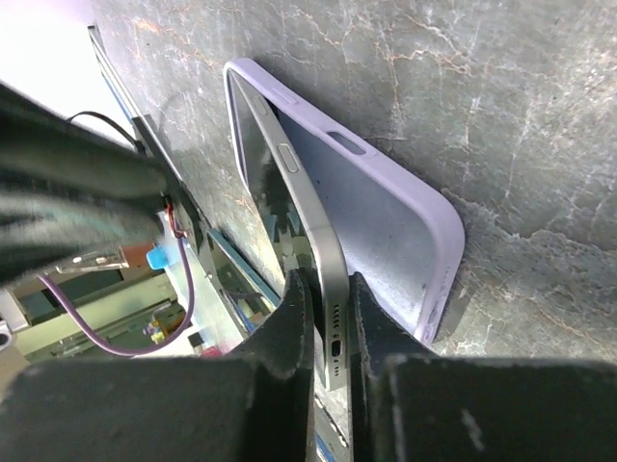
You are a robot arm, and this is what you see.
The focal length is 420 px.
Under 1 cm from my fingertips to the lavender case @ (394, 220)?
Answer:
No.
